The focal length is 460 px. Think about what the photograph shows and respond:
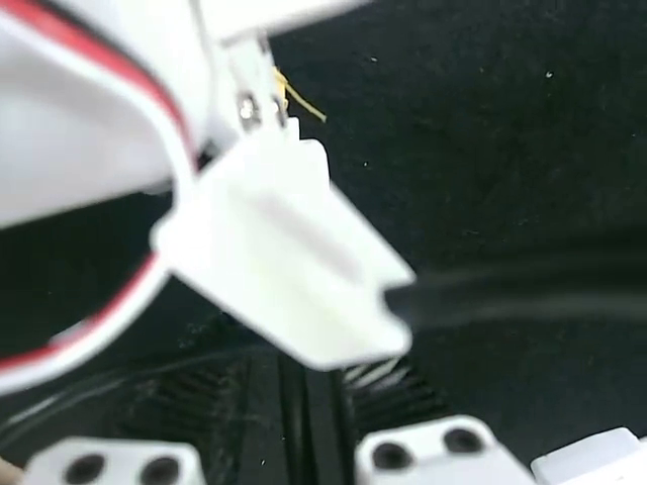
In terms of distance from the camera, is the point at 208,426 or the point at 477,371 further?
the point at 477,371

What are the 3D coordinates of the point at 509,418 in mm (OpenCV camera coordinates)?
(85, 82, 206)

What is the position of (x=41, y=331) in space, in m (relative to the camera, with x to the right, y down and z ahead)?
(-0.100, 0.035, 0.168)

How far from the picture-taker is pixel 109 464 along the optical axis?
2.78 inches

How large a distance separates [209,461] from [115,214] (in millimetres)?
99

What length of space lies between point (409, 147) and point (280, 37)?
0.174ft

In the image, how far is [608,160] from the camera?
0.160 meters

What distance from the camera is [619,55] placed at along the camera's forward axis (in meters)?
0.146

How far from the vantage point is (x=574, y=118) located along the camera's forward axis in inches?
6.02

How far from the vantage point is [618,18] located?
141 millimetres

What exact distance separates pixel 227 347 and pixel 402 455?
45 millimetres

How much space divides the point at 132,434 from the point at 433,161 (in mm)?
119

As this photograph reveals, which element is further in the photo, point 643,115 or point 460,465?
point 643,115

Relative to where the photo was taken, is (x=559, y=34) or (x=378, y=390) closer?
(x=378, y=390)

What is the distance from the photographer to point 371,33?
5.38 inches

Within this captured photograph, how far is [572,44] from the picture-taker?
0.470 feet

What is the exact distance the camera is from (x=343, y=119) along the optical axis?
0.146 metres

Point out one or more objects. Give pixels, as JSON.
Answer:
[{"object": "black lead", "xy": [517, 299]}, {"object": "white plug", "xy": [287, 253]}]
